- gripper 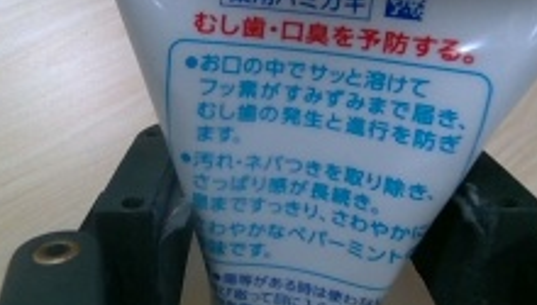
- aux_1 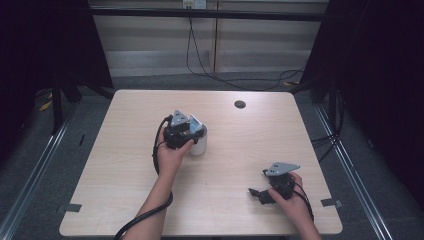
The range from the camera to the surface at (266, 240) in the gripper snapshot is 3 inches.
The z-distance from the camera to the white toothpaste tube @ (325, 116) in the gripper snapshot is 3 inches.
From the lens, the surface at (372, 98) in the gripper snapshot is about 3 inches away.
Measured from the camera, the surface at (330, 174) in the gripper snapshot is 3 inches away.
